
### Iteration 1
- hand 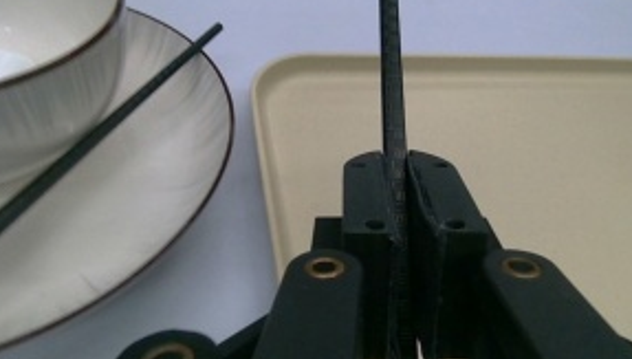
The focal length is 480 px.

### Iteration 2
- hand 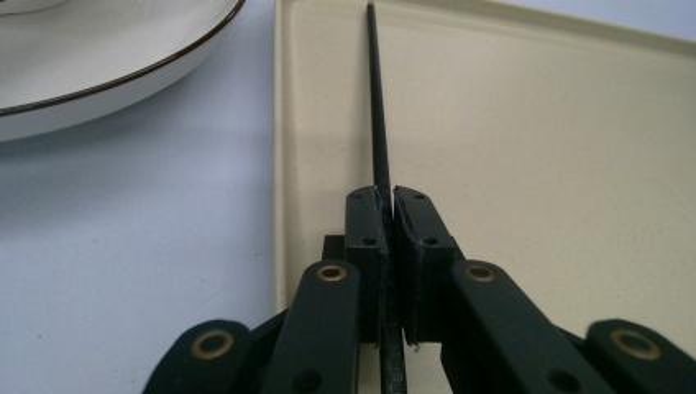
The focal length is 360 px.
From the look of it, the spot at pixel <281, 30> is 6.3 inches from the camera.
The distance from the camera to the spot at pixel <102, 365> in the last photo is 3.2 inches.
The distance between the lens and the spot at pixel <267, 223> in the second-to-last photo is 7.9 inches.
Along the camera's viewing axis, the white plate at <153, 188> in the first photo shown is 7.7 inches out.
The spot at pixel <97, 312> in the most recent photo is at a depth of 3.5 inches.
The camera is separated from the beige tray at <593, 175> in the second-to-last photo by 9.6 inches.
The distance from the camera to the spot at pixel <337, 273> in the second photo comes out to 2.8 inches.
